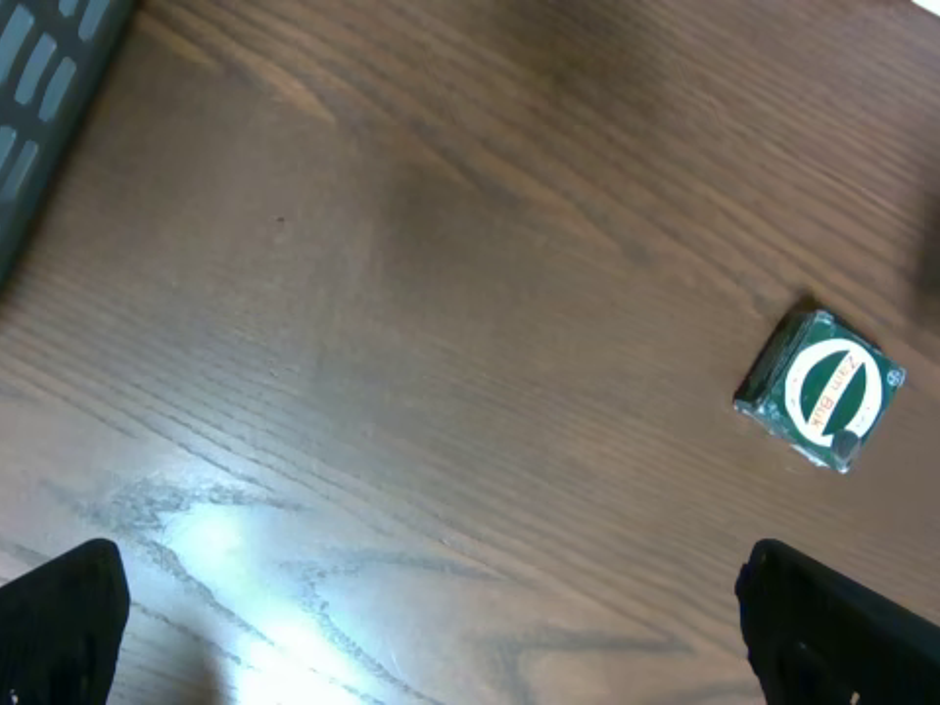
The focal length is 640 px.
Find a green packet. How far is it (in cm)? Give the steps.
Pixel: (819, 384)
Endpoints: (784, 440), (856, 331)
Size in the image = √((856 − 784)² + (440 − 331)²) = 131 px
Actual size ≈ 6.8 cm
Depth = focal length × actual size ÷ size in the image = 640 × 6.8 ÷ 131 = 33.2 cm
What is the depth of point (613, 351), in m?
0.339
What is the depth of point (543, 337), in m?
0.334
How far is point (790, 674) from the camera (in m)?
0.084
